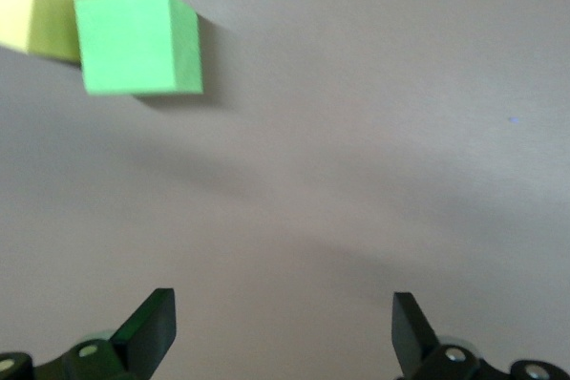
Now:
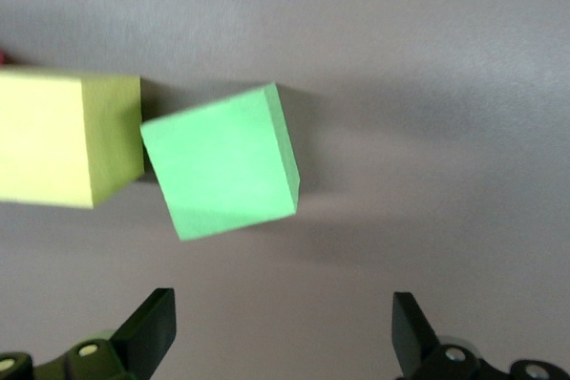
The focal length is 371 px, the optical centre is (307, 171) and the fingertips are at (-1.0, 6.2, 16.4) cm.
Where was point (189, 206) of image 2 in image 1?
[98, 66]
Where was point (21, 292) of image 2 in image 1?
out of view
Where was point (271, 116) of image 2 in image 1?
[169, 11]
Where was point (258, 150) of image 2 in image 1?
[155, 33]
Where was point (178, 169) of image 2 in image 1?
[95, 36]
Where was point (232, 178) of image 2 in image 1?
[133, 50]
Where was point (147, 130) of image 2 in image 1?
[78, 1]
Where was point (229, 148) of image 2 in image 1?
[135, 27]
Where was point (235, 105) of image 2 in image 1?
out of view
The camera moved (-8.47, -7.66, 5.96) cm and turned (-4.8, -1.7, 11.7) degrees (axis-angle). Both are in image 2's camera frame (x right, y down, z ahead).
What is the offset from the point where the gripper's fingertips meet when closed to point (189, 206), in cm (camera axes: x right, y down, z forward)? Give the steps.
In image 1: (98, 66)
Lens distortion: small
With the camera's turn undone = (98, 66) rotated by (4.8, 1.7, -11.7) degrees = (88, 78)
Parallax in y = 78 - 206 = -128 px
Pixels from centre = 78 - 171 = -93 px
Depth = (focal length * move down - pixels from centre * move ahead) / parallax = (371 * (-7.66) - (-93) * 5.96) / (-128) = (-2841.86 - (-554.28)) / (-128) = -2287.58 / (-128) = 17.9 cm
Right of the camera = (x - centre x) * depth / focal length = (189 - 307) * 17.9 / 371 = -5.7 cm
Down from the camera = (y - centre y) * depth / focal length = (206 - 171) * 17.9 / 371 = 1.7 cm
Offset = (right, down, depth) - fingertips = (-5.7, 1.7, 17.9) - (-1.0, 6.2, 16.4) = (-4.7, -4.5, 1.5) cm
Between the fingers? no
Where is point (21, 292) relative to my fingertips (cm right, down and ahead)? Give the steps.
In image 1: out of view, so can't triangulate
Depth ~ 25.7 cm
Right of the camera ~ -20.0 cm
Down from the camera ~ 8.5 cm
Offset = (right, down, depth) - fingertips = (-20.0, 8.5, 25.7) - (-1.0, 6.2, 16.4) = (-19.0, 2.3, 9.3) cm
Between the fingers? no
